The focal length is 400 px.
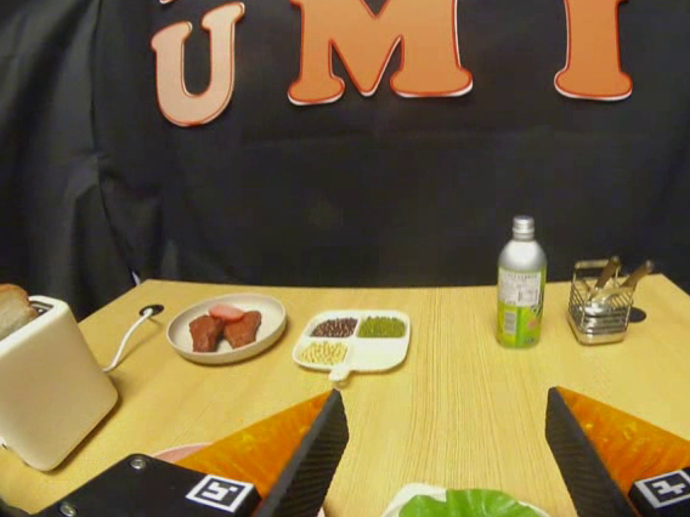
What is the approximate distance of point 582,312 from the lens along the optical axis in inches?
16.68

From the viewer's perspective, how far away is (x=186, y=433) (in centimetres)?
39.1

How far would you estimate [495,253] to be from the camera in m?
0.74

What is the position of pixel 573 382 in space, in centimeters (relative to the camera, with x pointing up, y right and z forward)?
(-16.4, 23.9, 36.5)

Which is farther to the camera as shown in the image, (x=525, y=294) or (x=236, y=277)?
(x=236, y=277)

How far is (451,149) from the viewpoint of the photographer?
696mm

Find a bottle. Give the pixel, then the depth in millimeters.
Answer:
(519, 284), 431 millimeters

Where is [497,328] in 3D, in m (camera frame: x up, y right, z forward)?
(-0.105, 0.189, 0.474)

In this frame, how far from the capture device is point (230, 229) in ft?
3.10

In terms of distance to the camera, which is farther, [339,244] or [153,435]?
[339,244]

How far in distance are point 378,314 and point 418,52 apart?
543 millimetres

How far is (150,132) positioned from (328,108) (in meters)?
0.55

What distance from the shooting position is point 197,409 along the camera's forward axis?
1.422 feet

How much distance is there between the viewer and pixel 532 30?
1.830 ft

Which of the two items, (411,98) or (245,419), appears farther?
(411,98)

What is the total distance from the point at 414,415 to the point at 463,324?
0.643 ft

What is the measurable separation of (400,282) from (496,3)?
67.6 cm

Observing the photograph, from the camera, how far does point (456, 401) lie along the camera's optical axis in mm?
389
